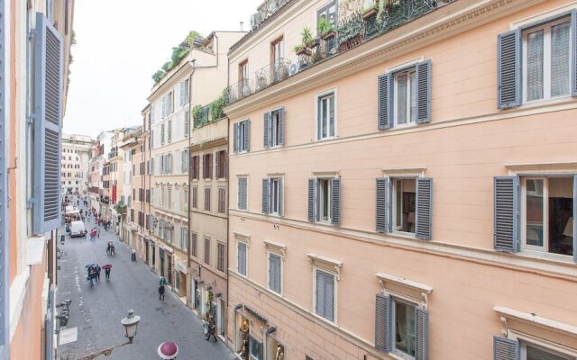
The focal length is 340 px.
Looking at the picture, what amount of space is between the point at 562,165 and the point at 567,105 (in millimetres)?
1157

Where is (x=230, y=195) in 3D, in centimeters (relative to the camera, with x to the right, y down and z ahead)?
(-332, 90, 1966)

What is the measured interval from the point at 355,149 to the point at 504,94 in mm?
4710

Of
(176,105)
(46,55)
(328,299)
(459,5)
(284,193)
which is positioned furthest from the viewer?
(176,105)

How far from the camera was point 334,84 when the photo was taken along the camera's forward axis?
12.5 metres

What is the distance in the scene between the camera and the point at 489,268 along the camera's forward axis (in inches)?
314

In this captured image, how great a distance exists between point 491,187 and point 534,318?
2823 millimetres

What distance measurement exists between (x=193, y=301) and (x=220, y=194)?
32.0 feet

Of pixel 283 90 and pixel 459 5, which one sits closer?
pixel 459 5

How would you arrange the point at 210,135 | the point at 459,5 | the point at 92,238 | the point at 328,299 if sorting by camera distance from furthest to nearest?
the point at 92,238, the point at 210,135, the point at 328,299, the point at 459,5

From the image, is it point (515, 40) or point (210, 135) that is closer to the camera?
point (515, 40)

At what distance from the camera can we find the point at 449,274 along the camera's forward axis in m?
8.79

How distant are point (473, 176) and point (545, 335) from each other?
3.56 metres

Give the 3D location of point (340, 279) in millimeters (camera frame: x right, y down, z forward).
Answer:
(1812, 3483, 12047)

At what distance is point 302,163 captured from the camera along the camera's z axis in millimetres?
13977

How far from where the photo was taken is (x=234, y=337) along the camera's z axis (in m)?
19.0

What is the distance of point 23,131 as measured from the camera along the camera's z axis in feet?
12.0

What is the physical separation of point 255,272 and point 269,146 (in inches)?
248

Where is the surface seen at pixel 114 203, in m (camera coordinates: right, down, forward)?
(-29.62, 4.06, 58.50)

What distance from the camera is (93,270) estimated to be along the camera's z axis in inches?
1209

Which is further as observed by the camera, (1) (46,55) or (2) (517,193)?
(2) (517,193)

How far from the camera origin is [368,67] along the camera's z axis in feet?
36.1

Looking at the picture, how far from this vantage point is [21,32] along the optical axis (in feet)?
11.5
